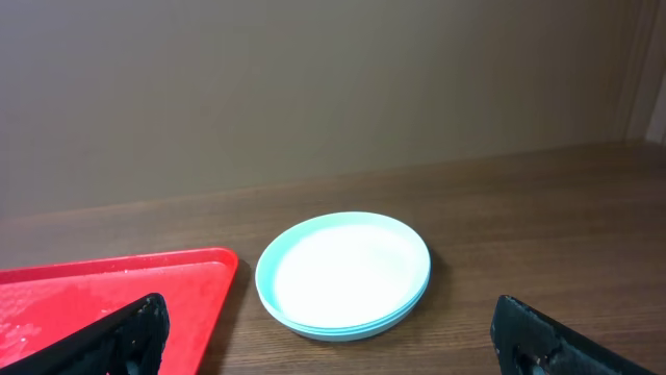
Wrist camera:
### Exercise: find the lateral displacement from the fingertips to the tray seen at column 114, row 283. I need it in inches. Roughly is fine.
11in to the left

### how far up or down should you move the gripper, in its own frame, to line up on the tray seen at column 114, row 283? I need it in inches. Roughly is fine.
8in down

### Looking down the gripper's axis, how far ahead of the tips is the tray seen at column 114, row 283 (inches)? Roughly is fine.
10in

